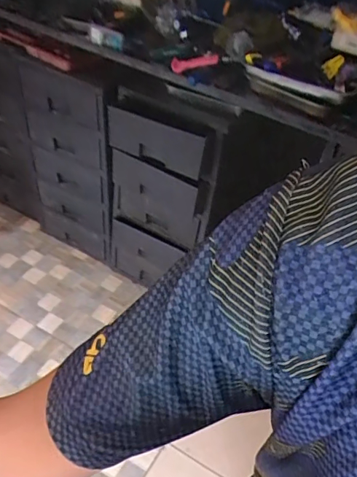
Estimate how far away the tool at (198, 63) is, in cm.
122.3
